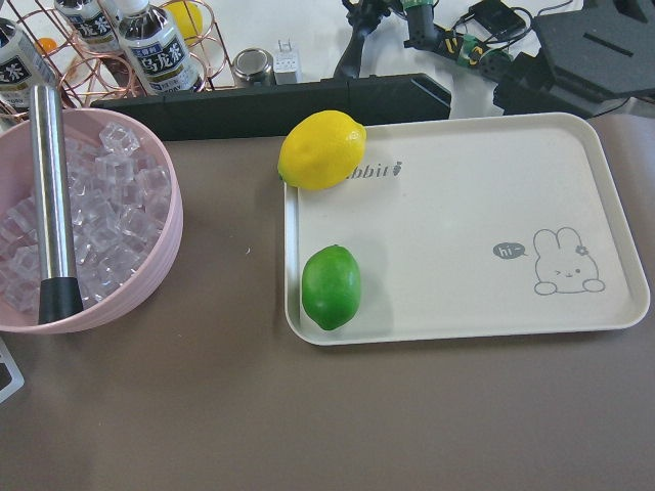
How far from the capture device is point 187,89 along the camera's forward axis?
0.530 metres

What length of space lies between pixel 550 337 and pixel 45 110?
1.501 ft

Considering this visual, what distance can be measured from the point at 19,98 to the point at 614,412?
2.170 ft

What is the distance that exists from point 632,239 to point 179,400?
42.3cm

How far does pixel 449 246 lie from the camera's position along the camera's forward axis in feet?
1.437

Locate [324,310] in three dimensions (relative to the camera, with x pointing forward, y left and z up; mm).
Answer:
(384, 2, -50)

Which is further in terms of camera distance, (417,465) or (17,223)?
(17,223)

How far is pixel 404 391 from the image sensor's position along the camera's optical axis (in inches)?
15.37

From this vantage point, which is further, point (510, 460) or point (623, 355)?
point (623, 355)

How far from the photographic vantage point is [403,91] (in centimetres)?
47.4

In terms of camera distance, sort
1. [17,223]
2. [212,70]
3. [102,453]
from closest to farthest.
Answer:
[102,453] → [17,223] → [212,70]

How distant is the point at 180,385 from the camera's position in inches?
15.97

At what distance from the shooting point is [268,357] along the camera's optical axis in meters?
0.409

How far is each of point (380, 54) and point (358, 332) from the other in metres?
0.443

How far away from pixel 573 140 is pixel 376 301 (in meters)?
0.260

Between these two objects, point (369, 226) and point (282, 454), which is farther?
point (369, 226)

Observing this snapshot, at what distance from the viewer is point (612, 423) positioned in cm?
36.9

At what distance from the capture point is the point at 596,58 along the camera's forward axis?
0.492 meters

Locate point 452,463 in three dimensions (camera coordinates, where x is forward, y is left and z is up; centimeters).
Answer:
(36.6, -9.6, -16.6)

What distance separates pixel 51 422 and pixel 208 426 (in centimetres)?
13.5

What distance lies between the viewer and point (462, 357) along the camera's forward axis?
398 mm

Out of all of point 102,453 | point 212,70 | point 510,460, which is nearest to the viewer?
point 510,460

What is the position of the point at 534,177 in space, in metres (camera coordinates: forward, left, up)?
(0.461, -0.200, 0.069)
